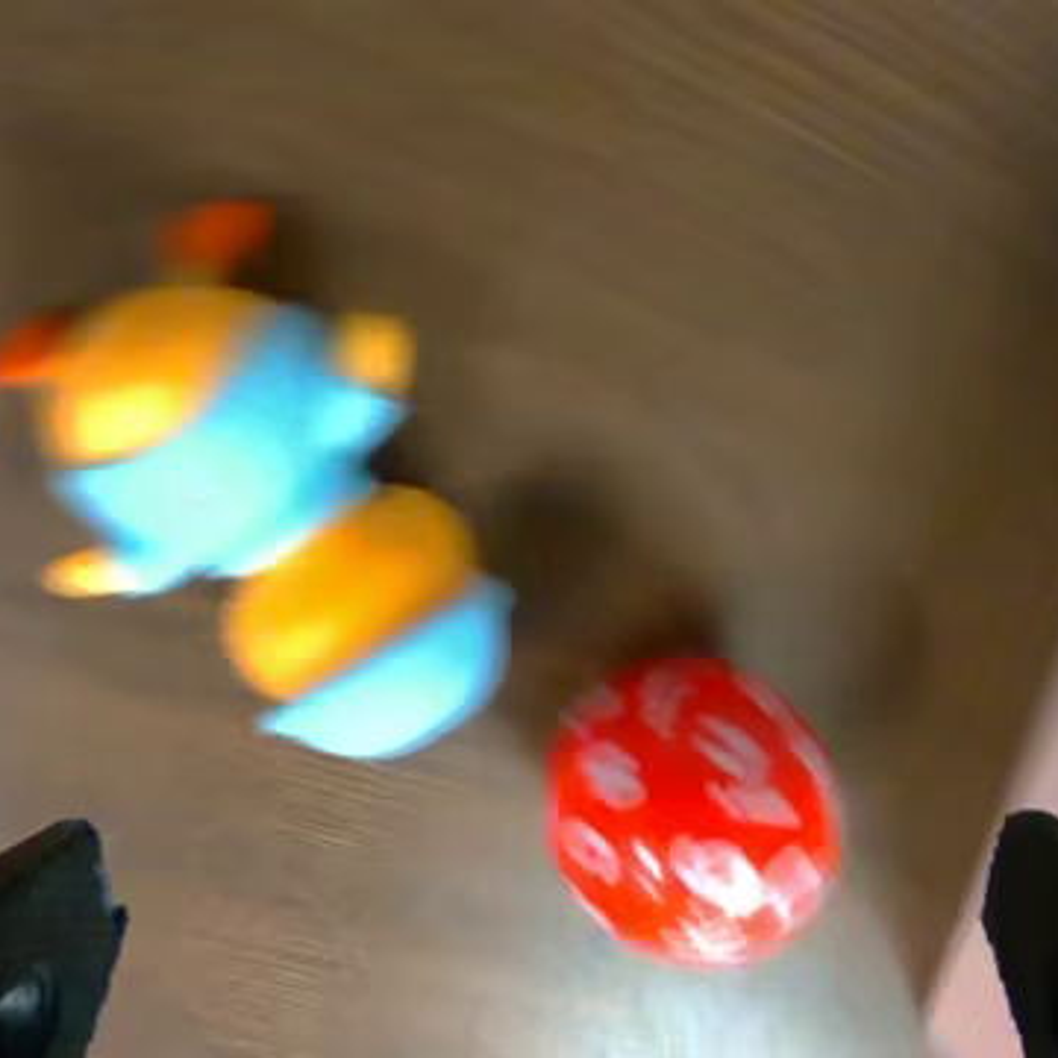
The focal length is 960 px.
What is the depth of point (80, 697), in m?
0.21
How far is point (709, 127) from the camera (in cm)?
22.3
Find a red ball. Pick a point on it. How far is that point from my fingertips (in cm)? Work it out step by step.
Where the fingertips would meet: at (553, 869), depth ≈ 9.5 cm
Red ball: at (692, 821), depth ≈ 18.6 cm
Forward = object depth - fingertip depth = 18.6 - 9.5 = 9.1 cm
Right of the fingertips ≈ 2.6 cm
Down from the fingertips ≈ 2.3 cm
Distance = √(forward² + right² + down²) = √(9.1² + 2.6² + 2.3²) = 9.7 cm
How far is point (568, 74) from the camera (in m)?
0.21
